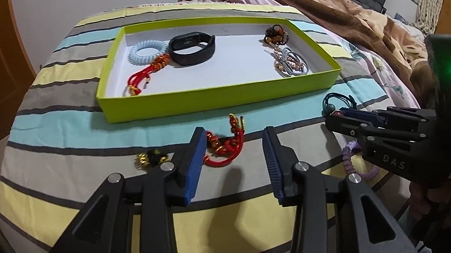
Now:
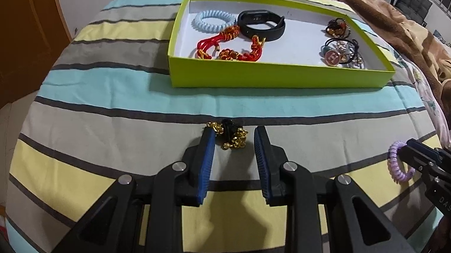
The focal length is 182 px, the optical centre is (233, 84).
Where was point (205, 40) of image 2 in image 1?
[136, 74]
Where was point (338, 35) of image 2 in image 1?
[276, 43]
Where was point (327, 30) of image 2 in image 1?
[265, 39]
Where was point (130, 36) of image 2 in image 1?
[77, 77]
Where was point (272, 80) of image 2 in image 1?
[195, 105]
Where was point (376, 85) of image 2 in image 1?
[323, 86]
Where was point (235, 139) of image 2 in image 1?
hidden
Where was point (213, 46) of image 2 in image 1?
[145, 79]
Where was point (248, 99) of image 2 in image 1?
[175, 127]
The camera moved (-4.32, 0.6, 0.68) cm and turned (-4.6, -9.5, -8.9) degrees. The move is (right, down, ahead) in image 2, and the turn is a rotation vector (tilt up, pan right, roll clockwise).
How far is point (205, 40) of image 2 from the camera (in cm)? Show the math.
Same point in image 1: (136, 74)
Lens distortion: too large to triangulate
Depth by eye ~ 19.2 cm
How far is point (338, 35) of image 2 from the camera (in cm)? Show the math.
Same point in image 1: (276, 43)
Lens distortion: too large to triangulate
Depth by eye ~ 25.4 cm
